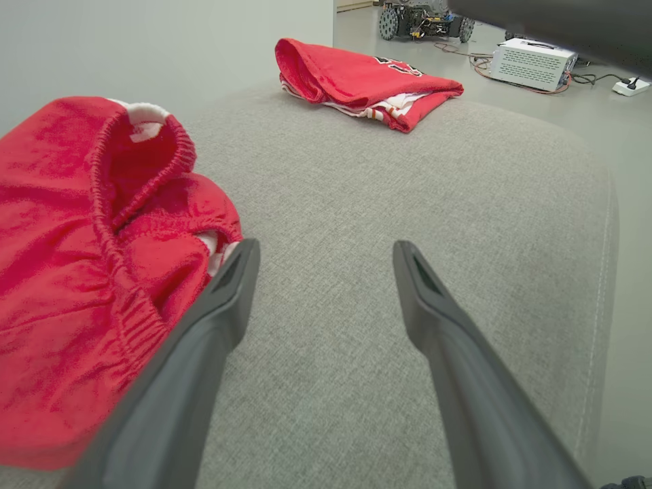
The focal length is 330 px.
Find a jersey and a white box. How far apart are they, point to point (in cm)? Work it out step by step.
Jersey: at (363, 77), depth ~ 41.8 cm
White box: at (534, 63), depth ~ 154.4 cm
Gap in the image plane ~ 117.3 cm
Depth gap = 154.4 - 41.8 = 112.6 cm
Straight-line distance = sqrt(gap in the image plane**2 + depth gap**2) = sqrt(117.3**2 + 112.6**2) = 162.6 cm
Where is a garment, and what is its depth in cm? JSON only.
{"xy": [28, 271], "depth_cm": 13.4}
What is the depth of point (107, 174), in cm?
15.0
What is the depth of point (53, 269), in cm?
13.3
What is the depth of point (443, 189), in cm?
27.1
